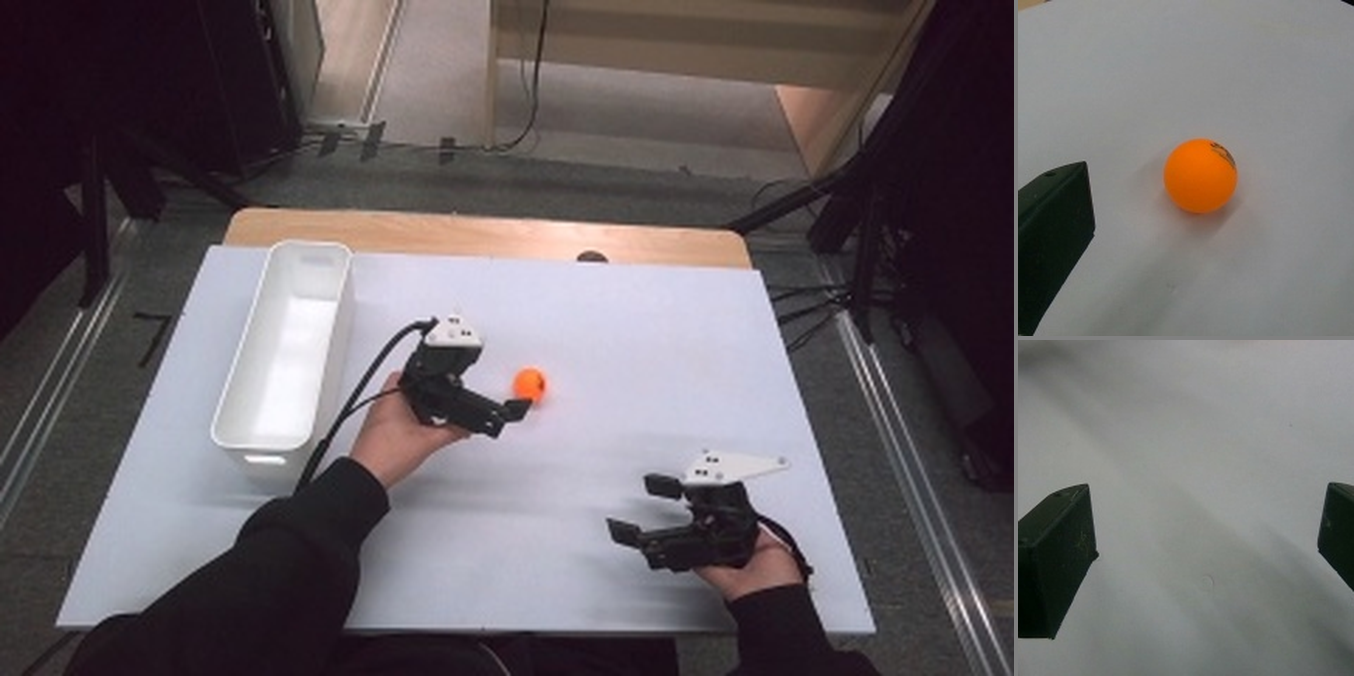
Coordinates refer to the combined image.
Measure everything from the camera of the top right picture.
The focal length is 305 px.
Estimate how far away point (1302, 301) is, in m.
0.157
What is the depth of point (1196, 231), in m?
0.170
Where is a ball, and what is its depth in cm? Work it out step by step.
Location: (1202, 174)
Opposite edges: (1200, 139), (1200, 213)
Span in the image = 213 - 139 = 74 px
Physical span ≈ 3.9 cm
Depth = focal length * physical span / span in the image = 305 * 3.9 / 74 = 16.1 cm
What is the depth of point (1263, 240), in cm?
17.4
